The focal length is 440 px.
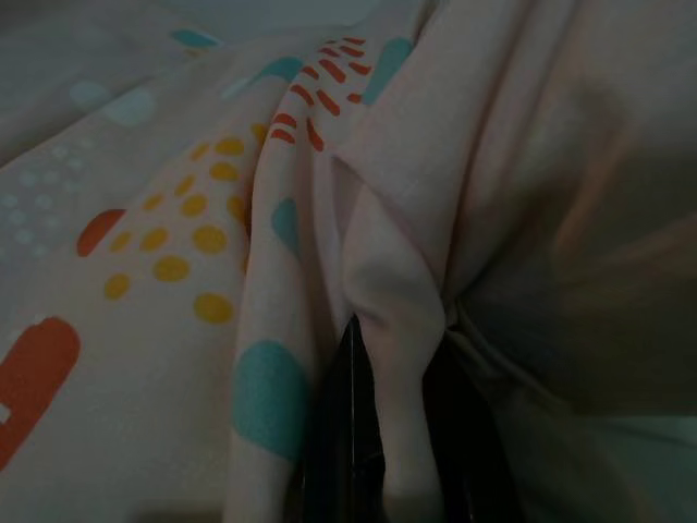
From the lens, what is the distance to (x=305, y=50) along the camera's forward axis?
0.472 feet

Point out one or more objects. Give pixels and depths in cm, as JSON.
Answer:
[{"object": "cover", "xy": [392, 328], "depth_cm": 7.2}]

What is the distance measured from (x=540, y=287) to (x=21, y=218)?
0.14 metres

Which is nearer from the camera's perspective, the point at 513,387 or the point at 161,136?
the point at 513,387

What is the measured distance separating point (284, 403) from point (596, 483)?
58 mm

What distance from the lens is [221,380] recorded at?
0.264 feet

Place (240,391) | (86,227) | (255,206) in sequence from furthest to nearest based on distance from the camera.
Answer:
(86,227) > (255,206) > (240,391)

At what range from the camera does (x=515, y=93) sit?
0.07m

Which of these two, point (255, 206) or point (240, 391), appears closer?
point (240, 391)

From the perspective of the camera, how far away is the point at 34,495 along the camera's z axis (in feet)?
0.23

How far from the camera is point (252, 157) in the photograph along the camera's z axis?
4.35 inches

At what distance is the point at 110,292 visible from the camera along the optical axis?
0.10 m

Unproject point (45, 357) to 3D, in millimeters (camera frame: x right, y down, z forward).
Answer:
(-63, 21, 90)

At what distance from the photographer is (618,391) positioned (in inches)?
3.37

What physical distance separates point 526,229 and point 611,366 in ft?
0.10

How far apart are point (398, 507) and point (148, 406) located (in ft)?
0.15

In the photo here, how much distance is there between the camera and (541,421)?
0.283ft

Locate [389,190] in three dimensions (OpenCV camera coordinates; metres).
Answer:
(0.007, -0.011, 0.078)
